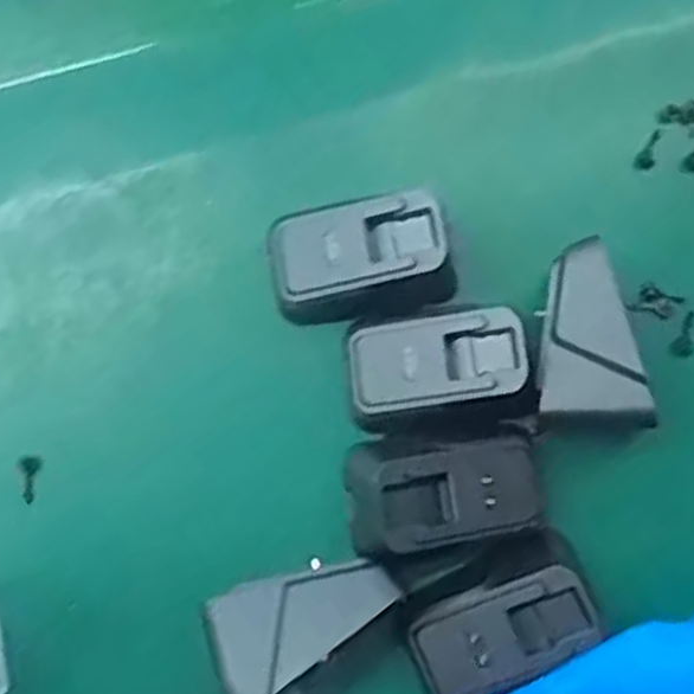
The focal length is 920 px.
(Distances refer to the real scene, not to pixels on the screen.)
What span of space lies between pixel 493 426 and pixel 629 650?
0.097m

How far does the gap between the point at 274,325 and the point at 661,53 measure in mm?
190

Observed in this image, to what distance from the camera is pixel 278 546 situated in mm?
344

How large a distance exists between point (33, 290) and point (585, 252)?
8.01 inches

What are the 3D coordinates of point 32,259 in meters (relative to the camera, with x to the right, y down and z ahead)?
(-0.119, -0.033, 0.351)

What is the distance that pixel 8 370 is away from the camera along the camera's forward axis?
0.343 meters

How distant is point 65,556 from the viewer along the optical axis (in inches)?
13.28

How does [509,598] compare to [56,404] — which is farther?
[56,404]

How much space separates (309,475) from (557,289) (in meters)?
0.113

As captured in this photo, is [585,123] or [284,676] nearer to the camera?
[284,676]

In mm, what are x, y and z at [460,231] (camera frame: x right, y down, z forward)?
(43, -44, 352)

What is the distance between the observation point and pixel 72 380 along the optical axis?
1.136ft

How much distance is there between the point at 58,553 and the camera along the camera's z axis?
0.337 metres

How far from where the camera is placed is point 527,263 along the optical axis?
0.353 metres

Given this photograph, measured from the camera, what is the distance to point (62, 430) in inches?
13.54

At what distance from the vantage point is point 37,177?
0.358 meters

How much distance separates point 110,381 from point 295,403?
69 millimetres

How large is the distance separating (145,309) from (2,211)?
0.222 ft

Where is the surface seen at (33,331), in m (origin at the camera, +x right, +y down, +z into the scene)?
(-0.117, -0.006, 0.347)

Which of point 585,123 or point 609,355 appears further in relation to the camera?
point 585,123

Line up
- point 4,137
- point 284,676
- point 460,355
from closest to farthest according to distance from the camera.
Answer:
point 284,676 < point 460,355 < point 4,137

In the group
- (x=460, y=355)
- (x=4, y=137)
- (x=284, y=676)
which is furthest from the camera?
(x=4, y=137)

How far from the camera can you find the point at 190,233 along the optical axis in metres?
0.353
